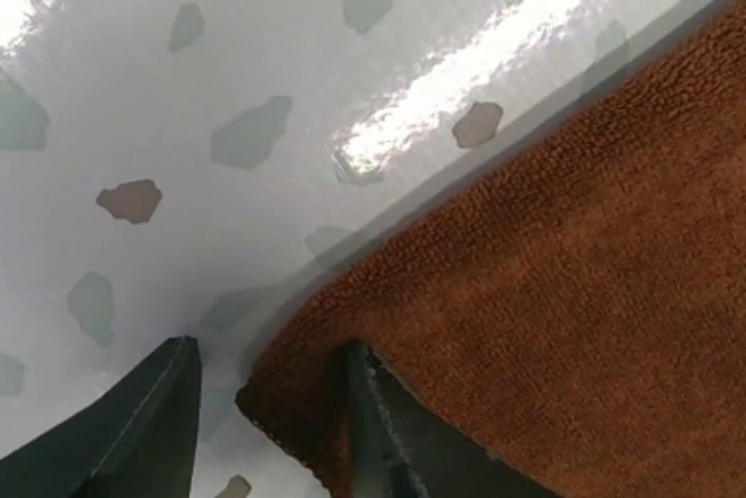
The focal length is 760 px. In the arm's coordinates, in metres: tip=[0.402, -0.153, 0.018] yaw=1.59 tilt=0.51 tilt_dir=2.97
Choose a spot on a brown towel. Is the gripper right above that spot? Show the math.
Brown towel: pixel (664, 309)
Going straight down, the gripper lands at: (268, 344)
Gap right in the picture ~ 0.083 m
Gap up in the picture ~ 0.003 m
Picture right, in the arm's axes = (cos(yaw), sin(yaw)) = (cos(1.59), sin(1.59)) = (-0.019, 1.000)
Picture up, in the arm's axes = (-sin(yaw), cos(yaw)) = (-1.000, -0.019)
Move = gap right * picture right + gap up * picture up = 0.083 * (-0.019, 1.000) + 0.003 * (-1.000, -0.019) = (-0.005, 0.083) m
New position = tip + move = (0.402, -0.153) + (-0.005, 0.083) = (0.397, -0.070) m
Distance to move = sqrt((-0.005)**2 + 0.083**2) = 0.083 m
Lined up (within 0.02 m)? 0.083 >= 0.02, so no
